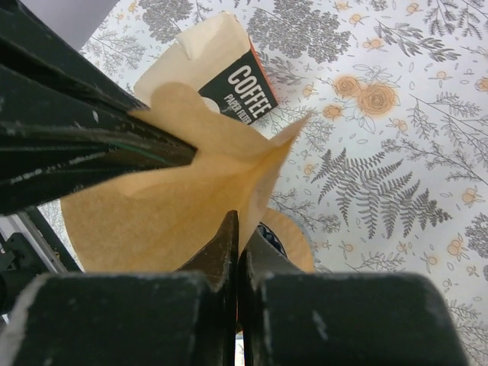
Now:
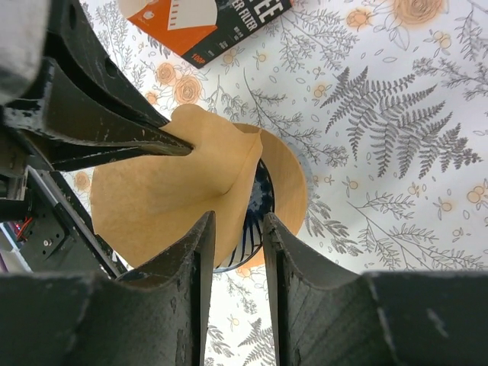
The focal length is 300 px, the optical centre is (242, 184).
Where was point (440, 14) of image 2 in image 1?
[394, 106]
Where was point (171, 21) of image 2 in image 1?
hidden
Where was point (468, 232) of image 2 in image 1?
[456, 282]
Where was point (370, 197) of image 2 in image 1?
[365, 257]
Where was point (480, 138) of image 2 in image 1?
[447, 199]
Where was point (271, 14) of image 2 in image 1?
[262, 111]
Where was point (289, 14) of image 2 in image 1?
[276, 110]
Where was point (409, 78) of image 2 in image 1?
[380, 155]
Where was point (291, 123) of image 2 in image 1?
[287, 197]
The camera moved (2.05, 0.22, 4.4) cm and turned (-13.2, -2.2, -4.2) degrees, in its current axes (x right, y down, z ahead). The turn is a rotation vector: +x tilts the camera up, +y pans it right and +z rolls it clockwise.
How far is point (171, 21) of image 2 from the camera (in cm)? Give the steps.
Match in image 1: hidden, so can't triangulate
Depth by eye ≈ 27.6 cm
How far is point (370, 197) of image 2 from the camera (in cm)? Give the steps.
Match in image 1: (365, 257)
Lens distortion: small
Corrected for the turn = (365, 257) rotated by (13.2, 2.2, 4.2) degrees = (371, 196)
Parallax in x = 371 - 370 = 1 px, too small to triangulate
Depth by eye ≈ 31.1 cm
